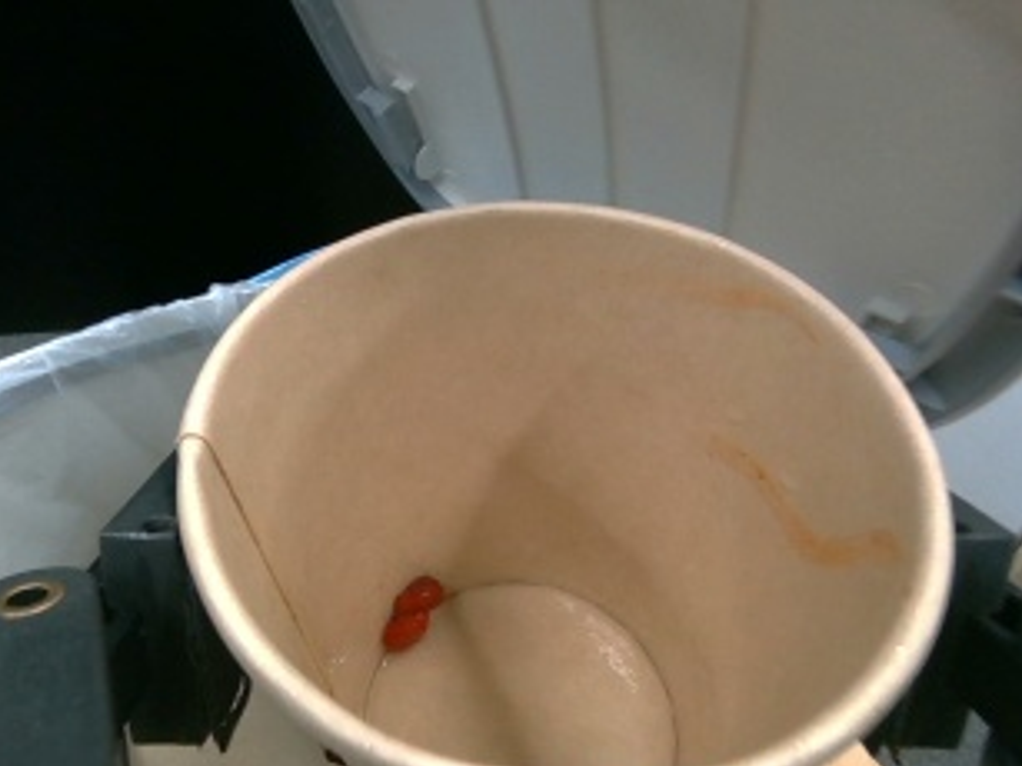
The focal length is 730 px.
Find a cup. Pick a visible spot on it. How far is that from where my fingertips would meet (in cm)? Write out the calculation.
Where the fingertips would meet: at (507, 441), depth ≈ 11.2 cm
Cup: at (564, 501), depth ≈ 14.6 cm
Ahead = object depth − fingertip depth = 14.6 − 11.2 = 3.4 cm
Right of the fingertips ≈ 1.4 cm
Down from the fingertips ≈ 1.4 cm
Straight-line distance = √(ahead² + right² + down²) = √(3.4² + 1.4² + 1.4²) = 3.9 cm
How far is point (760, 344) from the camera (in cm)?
9.0
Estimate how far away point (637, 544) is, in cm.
13.8
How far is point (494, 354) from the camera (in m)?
0.118
